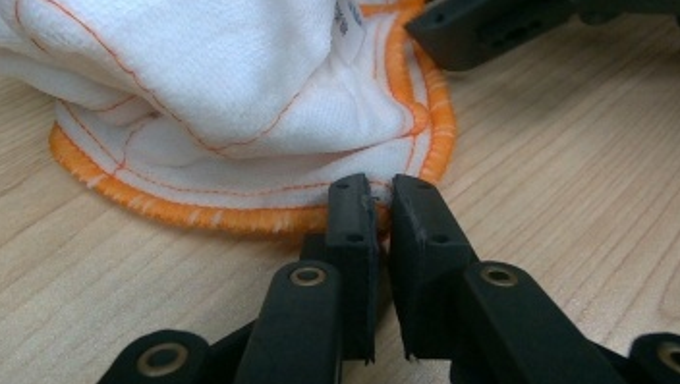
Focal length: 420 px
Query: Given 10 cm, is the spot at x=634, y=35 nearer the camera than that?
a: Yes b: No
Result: b: No
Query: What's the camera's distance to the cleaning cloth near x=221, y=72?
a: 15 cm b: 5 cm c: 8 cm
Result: c: 8 cm
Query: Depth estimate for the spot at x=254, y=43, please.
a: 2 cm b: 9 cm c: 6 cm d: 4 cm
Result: b: 9 cm
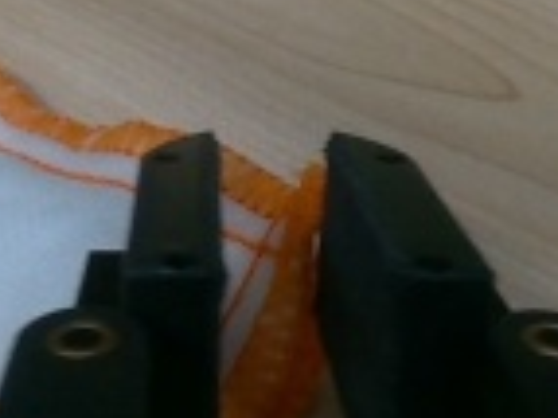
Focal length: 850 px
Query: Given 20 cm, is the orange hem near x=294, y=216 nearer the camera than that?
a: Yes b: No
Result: a: Yes
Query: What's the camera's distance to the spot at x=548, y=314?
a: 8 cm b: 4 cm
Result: a: 8 cm
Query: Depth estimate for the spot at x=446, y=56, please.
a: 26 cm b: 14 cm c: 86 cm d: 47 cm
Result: b: 14 cm
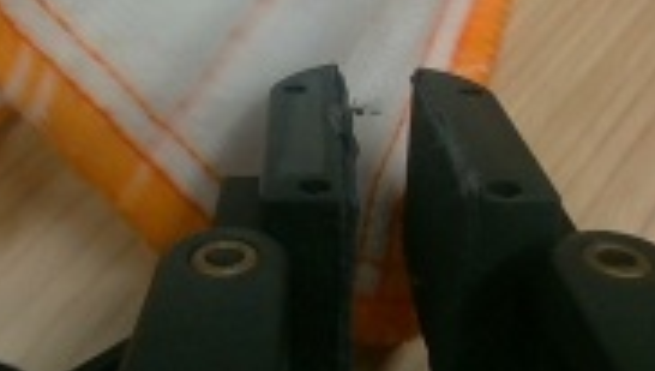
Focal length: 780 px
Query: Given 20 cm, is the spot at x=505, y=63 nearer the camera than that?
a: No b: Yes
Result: b: Yes
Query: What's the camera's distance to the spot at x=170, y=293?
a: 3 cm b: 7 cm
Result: b: 7 cm
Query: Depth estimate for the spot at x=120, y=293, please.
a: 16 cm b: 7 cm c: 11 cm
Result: c: 11 cm
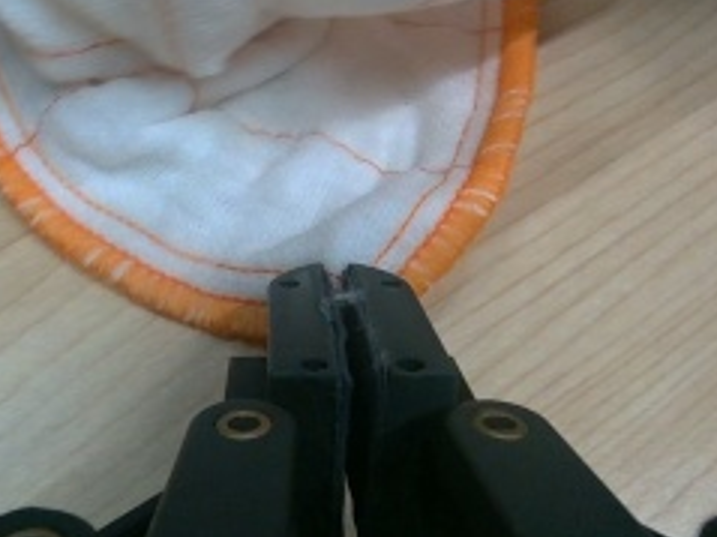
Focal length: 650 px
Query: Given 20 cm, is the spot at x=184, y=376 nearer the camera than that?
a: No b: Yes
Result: b: Yes
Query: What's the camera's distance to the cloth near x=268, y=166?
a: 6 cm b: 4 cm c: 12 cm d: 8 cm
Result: c: 12 cm
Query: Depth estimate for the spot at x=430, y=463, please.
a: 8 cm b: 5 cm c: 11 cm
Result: a: 8 cm
